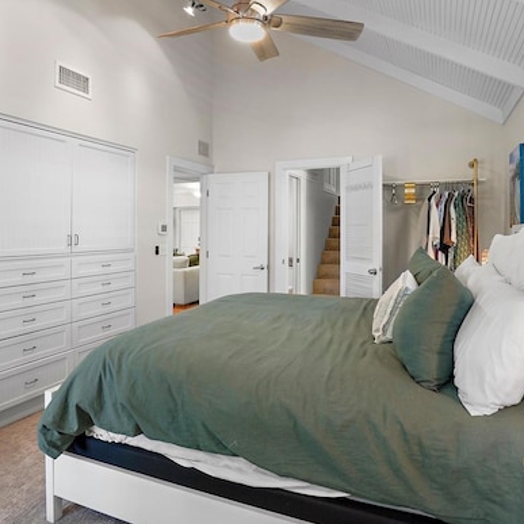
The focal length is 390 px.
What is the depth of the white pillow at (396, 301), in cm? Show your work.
Endpoints: (408, 269), (374, 341)
True size ≈ 37.5 cm
Size in the image = √((408 - 374)² + (341 - 269)²) = 80 px
Distance from the camera = focal length × true size / size in the image = 390 × 37.5 / 80 = 182.8 cm
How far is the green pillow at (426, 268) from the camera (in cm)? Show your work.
Endpoints: (417, 284), (444, 265)
True size ≈ 16.7 cm
Size in the image = √((444 - 417)² + (284 - 265)²) = 33 px
Distance from the camera = focal length × true size / size in the image = 390 × 16.7 / 33 = 197.4 cm
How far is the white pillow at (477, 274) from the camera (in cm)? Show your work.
Endpoints: (468, 257), (496, 288)
True size ≈ 19.4 cm
Size in the image = √((496 - 468)² + (288 - 257)²) = 42 px
Distance from the camera = focal length × true size / size in the image = 390 × 19.4 / 42 = 180.1 cm
